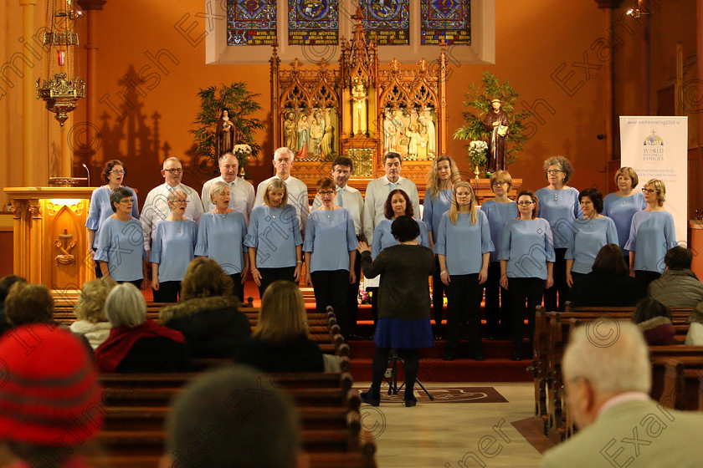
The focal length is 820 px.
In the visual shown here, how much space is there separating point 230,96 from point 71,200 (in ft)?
10.5

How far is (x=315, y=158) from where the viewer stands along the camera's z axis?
9.04m

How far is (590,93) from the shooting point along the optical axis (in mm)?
11078

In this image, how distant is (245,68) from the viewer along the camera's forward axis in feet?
35.6

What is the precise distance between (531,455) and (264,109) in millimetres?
7476

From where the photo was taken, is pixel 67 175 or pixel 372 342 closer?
pixel 372 342

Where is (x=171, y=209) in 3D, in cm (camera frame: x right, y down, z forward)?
(-128, -18, 582)

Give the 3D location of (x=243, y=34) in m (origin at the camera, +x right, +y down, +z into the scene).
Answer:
(-1.46, -2.69, 11.05)

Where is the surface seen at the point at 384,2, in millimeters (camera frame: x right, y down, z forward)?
(448, -3144, 11086)

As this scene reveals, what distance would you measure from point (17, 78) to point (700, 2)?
710 cm

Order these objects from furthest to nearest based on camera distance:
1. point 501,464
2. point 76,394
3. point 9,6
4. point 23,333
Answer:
point 9,6 > point 501,464 > point 23,333 > point 76,394

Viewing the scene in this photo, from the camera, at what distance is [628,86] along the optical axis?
10.9 metres

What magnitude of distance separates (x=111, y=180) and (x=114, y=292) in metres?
3.21

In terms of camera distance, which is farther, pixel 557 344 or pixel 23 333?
pixel 557 344

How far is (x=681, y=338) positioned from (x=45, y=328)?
141 inches

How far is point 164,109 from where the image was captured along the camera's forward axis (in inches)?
426

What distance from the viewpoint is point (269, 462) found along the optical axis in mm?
1065

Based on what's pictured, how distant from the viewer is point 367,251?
508 cm

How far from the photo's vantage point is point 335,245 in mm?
5855

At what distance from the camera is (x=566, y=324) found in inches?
174

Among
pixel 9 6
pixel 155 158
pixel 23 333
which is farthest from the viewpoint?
pixel 155 158

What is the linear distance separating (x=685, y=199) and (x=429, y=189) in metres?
3.05

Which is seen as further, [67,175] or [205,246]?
[67,175]
